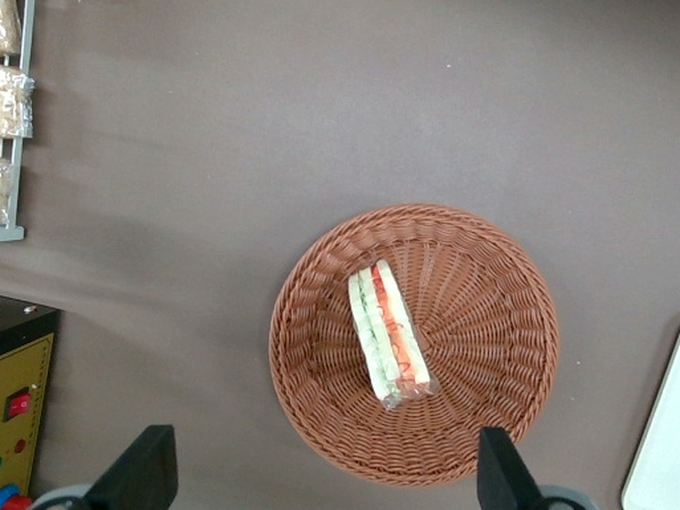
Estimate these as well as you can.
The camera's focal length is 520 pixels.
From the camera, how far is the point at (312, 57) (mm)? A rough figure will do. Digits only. 540
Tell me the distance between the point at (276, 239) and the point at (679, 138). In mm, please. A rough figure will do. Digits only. 449
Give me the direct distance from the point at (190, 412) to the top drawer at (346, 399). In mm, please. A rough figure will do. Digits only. Not visible.
